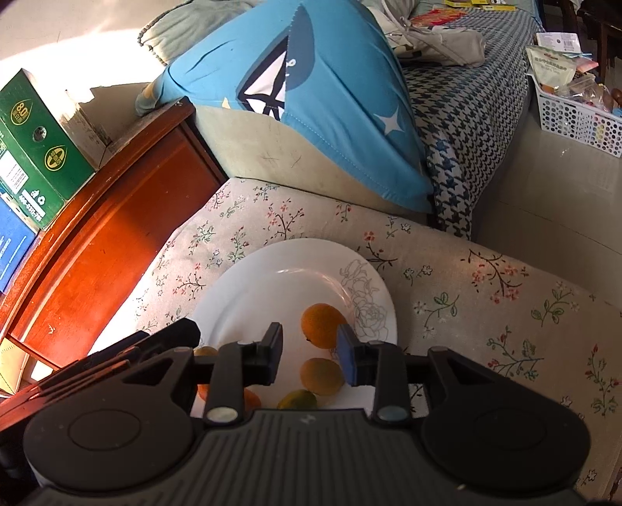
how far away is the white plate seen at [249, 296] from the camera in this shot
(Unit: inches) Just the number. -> 10.9
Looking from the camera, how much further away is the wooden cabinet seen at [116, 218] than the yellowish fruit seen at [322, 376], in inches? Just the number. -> 6.6
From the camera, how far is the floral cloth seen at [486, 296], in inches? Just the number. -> 7.3
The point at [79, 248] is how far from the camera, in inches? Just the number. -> 12.5
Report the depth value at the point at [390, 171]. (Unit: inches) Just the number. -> 9.1
